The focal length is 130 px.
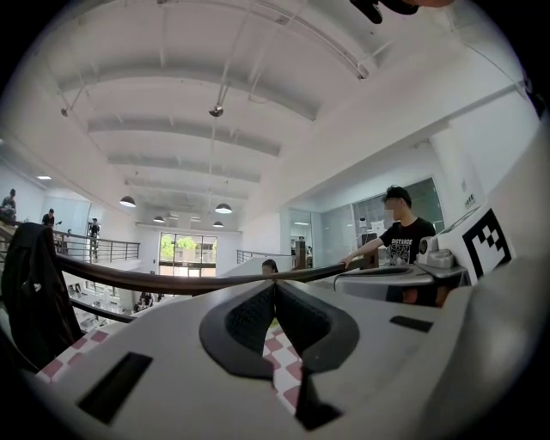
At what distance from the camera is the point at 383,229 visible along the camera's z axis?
269.4cm

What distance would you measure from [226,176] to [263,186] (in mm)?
1275

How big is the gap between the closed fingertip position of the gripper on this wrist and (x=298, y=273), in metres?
0.68

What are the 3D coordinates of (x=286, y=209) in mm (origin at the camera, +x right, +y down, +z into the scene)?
(305, -264, 3704)

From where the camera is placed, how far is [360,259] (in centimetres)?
109.1

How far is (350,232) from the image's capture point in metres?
3.56

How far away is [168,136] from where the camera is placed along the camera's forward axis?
231.4 cm

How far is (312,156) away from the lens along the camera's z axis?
2.27 m

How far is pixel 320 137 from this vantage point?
209.2cm

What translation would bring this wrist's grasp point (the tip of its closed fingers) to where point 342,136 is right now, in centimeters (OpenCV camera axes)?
(100.7, -131.2, 155.6)

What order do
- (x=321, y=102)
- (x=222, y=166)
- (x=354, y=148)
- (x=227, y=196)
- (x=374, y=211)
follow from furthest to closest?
(x=227, y=196) > (x=222, y=166) > (x=374, y=211) > (x=321, y=102) > (x=354, y=148)

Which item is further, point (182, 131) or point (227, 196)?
point (227, 196)

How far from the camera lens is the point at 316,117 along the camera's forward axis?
2.15 metres

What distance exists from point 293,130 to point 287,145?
49.0cm

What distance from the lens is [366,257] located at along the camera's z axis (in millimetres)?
1170

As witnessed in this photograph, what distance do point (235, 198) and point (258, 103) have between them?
157.36 inches

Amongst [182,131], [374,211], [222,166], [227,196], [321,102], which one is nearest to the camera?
[321,102]

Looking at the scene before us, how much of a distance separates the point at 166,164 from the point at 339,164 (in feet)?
15.20

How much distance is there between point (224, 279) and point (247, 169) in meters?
4.12

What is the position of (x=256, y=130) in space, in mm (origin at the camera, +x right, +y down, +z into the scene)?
(-452, -2059, 2672)

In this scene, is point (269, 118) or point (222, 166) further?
point (222, 166)

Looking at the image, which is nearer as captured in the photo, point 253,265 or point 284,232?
point 253,265

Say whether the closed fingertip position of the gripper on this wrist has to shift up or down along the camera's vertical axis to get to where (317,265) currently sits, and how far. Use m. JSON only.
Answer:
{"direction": "down", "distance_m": 1.577}

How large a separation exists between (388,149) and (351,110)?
91.7 centimetres

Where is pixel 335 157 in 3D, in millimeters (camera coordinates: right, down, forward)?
(916, -936, 1791)

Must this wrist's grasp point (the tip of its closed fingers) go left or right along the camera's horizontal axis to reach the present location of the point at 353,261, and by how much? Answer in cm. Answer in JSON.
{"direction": "right", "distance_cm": 67.5}

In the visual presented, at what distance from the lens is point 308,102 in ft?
6.38
